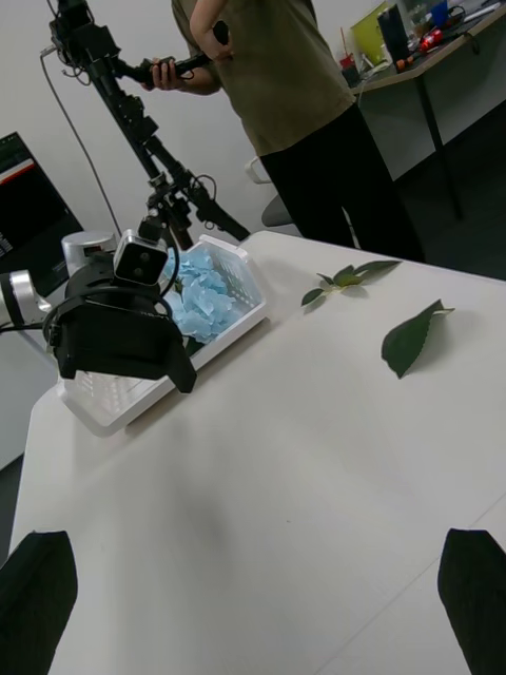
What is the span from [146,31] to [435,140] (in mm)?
1400

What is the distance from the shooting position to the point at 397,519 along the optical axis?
1.113 ft

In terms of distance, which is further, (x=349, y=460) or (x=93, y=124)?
(x=93, y=124)

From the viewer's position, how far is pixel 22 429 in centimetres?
231.1

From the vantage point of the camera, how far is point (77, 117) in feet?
6.129

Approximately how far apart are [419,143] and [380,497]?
9.022 feet

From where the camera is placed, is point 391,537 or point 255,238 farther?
point 255,238

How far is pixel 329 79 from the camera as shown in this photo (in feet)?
3.558

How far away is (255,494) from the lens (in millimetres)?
438

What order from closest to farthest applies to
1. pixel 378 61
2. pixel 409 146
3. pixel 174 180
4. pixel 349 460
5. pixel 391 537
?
pixel 391 537
pixel 349 460
pixel 174 180
pixel 378 61
pixel 409 146

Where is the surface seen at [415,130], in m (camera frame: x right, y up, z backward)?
(1.027, 1.276, -2.510)

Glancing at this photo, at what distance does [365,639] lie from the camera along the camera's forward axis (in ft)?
0.945

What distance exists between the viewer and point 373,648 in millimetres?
282

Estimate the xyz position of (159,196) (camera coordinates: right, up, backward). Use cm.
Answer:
(-22.8, 36.9, -107.1)

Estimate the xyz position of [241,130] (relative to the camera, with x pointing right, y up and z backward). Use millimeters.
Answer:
(-29, 1052, -2076)

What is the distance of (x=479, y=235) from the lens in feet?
5.971

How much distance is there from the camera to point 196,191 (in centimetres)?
101.7

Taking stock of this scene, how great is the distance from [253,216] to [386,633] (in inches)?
85.62

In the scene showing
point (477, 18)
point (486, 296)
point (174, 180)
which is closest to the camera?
point (486, 296)

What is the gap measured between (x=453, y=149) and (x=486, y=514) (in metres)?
2.884

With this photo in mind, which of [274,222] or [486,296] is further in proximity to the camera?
[274,222]

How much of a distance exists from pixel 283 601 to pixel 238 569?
0.058 m

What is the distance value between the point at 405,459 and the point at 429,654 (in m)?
0.149
